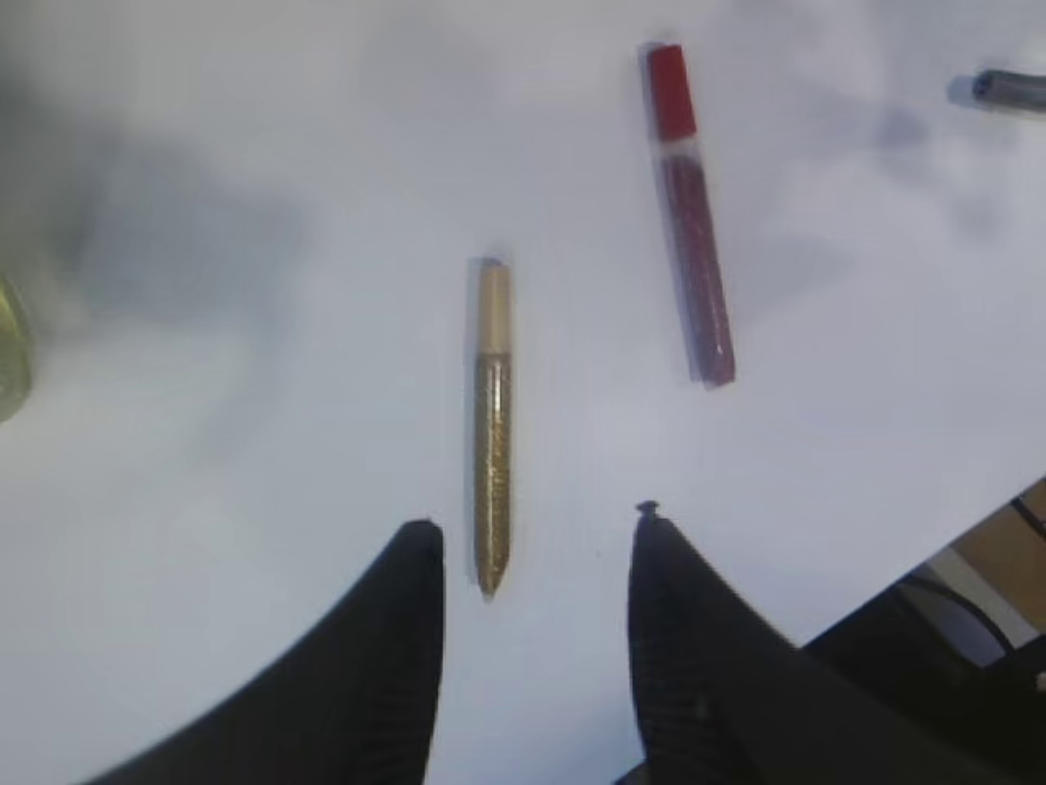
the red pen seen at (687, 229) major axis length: 127 millimetres
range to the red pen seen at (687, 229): 304 millimetres
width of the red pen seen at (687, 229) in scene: 15 millimetres
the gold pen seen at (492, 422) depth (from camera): 301 millimetres
